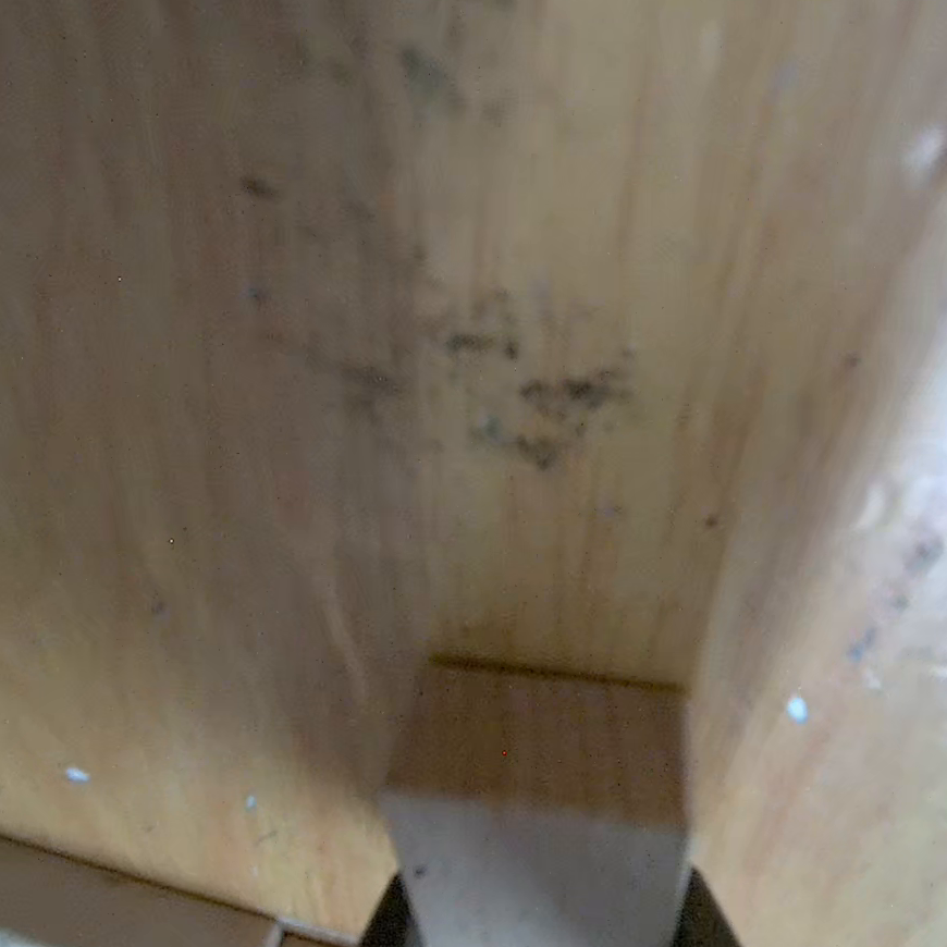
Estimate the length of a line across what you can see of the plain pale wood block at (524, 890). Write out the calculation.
Real size ≈ 2.7 cm
Edge pixels: (404, 877), (678, 907)
Size in pixels = √((678 − 404)² + (907 − 877)²) = 276 px
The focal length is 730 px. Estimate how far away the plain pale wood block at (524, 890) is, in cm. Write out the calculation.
Distance = focal length × real size / size in pixels = 730 × 2.7 / 276 = 7.1 cm
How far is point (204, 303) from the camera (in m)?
0.057
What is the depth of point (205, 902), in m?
0.129
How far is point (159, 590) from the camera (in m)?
0.081
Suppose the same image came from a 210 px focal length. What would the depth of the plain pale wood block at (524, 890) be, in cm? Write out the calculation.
Distance = focal length × real size / size in pixels = 210 × 2.7 / 276 = 2.1 cm
